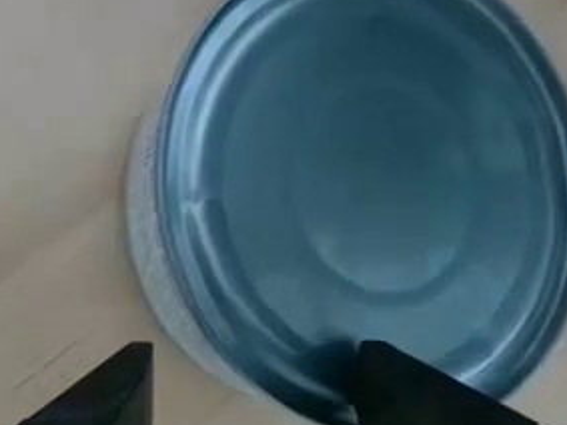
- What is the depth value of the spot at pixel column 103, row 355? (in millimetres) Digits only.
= 110
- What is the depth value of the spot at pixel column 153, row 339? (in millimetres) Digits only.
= 115
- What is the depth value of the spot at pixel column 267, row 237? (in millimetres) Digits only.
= 105
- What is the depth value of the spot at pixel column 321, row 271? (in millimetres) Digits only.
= 108
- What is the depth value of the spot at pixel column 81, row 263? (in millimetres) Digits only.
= 110
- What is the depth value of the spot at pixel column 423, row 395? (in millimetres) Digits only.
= 86
